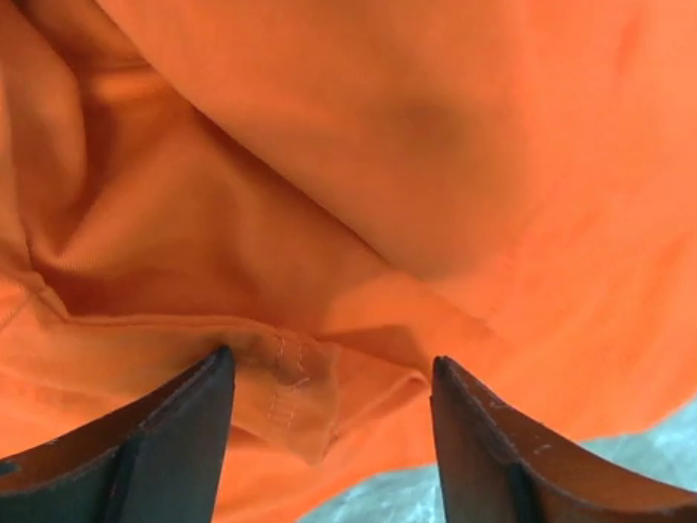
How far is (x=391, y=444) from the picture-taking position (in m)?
0.221

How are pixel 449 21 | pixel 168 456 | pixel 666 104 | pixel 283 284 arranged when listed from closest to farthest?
1. pixel 168 456
2. pixel 449 21
3. pixel 283 284
4. pixel 666 104

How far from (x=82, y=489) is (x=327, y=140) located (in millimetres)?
94

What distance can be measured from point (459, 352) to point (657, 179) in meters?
0.088

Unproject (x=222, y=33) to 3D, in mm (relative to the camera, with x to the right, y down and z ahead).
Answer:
(-25, -46, 120)

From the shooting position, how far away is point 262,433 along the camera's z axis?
0.563 feet

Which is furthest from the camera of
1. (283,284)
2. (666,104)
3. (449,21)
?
(666,104)

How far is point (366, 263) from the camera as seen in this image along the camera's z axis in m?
0.172

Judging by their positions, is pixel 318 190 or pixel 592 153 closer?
pixel 318 190

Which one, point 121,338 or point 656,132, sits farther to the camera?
point 656,132

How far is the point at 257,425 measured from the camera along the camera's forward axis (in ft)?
0.557

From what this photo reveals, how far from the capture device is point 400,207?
154 mm

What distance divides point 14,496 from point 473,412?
0.072 metres

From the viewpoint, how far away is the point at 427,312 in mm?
192

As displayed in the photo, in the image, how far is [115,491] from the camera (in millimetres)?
76

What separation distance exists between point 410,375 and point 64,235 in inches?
4.52

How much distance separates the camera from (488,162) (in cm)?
15.6

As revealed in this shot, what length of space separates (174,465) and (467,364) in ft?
0.429

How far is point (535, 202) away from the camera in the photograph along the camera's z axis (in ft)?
0.562

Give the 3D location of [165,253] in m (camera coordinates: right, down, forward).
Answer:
(-0.045, -0.002, 0.145)

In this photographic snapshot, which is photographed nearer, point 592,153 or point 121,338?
point 121,338

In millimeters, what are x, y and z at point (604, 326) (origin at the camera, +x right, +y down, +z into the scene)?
(102, 26, 229)

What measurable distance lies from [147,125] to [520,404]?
17.3 cm
